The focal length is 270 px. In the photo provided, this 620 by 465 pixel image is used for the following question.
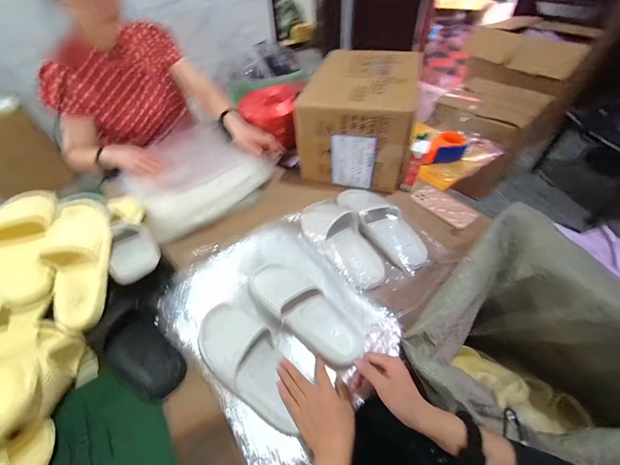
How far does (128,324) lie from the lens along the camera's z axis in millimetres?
510

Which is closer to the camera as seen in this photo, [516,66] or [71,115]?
[71,115]

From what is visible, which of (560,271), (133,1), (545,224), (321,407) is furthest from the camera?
(133,1)

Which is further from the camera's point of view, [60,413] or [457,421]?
[60,413]

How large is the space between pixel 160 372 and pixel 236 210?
16.35 inches

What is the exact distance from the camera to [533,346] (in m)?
0.636

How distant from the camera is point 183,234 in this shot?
2.256ft

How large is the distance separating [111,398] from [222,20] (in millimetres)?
2652

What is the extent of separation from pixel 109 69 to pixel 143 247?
0.617m

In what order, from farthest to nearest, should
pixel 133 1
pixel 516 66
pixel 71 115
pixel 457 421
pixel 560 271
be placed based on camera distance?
pixel 133 1 > pixel 516 66 > pixel 71 115 > pixel 560 271 > pixel 457 421

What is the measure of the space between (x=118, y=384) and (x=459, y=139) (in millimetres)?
1090

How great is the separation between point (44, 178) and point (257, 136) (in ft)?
6.425

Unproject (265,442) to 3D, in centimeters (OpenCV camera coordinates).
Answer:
(-7.1, 33.5, 42.8)

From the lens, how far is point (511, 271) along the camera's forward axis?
1.889ft

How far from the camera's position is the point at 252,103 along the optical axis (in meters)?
0.898

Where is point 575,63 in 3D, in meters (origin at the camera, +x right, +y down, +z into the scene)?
(1.270, -0.807, 1.286)

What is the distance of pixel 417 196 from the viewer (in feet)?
2.393

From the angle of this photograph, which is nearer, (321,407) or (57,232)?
(321,407)

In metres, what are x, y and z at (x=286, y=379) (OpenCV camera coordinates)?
(-0.039, 0.250, 0.458)

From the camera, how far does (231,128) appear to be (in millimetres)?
839

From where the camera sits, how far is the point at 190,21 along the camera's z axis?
2.139m

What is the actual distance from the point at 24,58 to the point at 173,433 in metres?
2.337

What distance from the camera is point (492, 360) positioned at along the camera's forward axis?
657mm
